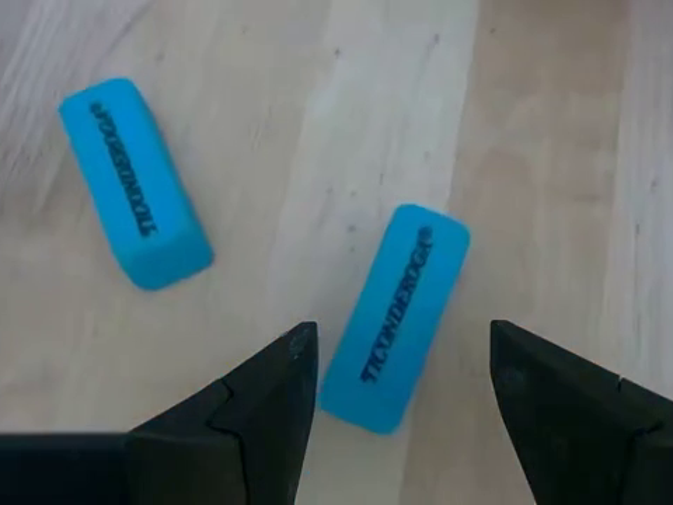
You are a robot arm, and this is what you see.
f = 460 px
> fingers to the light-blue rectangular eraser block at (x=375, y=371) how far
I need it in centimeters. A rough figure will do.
1 centimeter
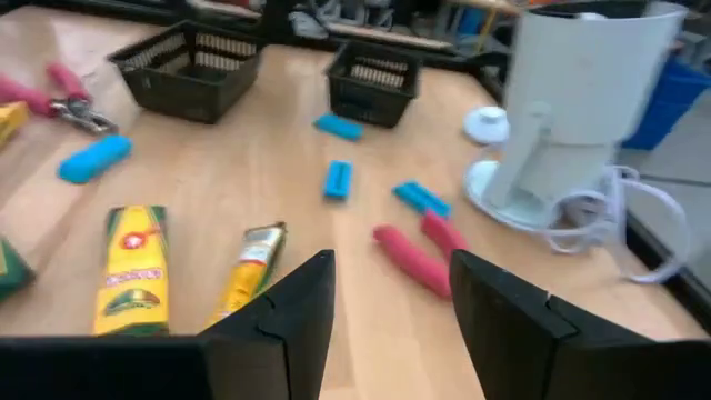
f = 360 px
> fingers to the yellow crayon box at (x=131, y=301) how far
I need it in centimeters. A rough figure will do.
17 centimeters
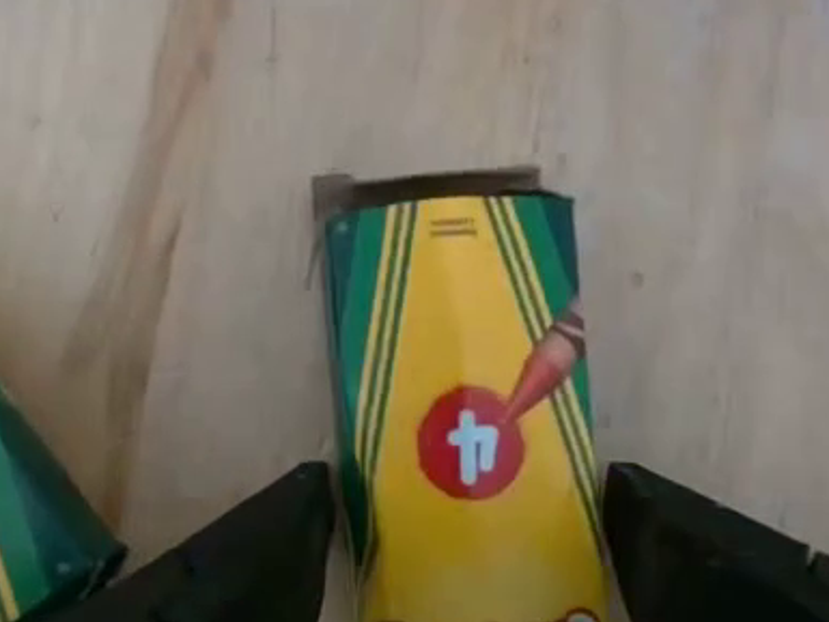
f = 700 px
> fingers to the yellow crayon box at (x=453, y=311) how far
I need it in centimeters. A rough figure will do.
3 centimeters
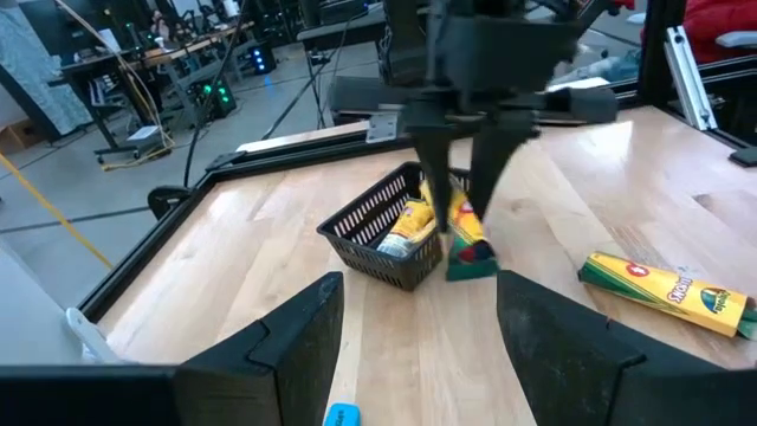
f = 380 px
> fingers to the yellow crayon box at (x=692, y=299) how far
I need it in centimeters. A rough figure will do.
25 centimeters
